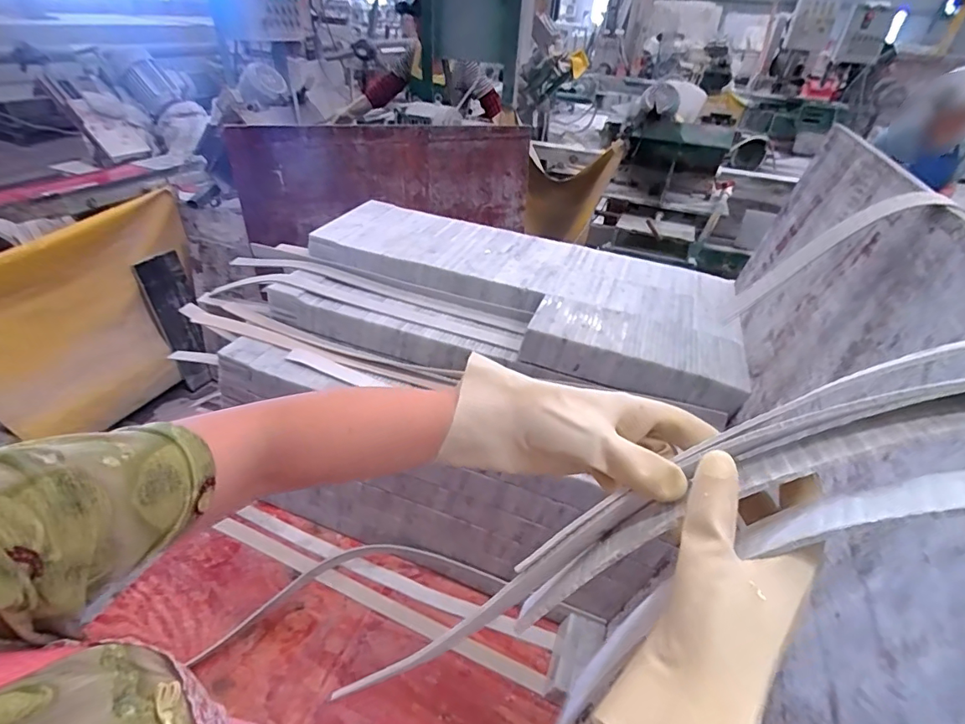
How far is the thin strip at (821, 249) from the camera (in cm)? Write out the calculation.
Endpoints: (724, 313), (964, 208)
Physical size ≈ 31.6 cm
Size in the image = √((964 - 724)² + (313 - 208)²) = 262 px
Focal length ≈ 480 px
Depth = focal length × physical size / size in the image = 480 × 31.6 / 262 = 57.9 cm
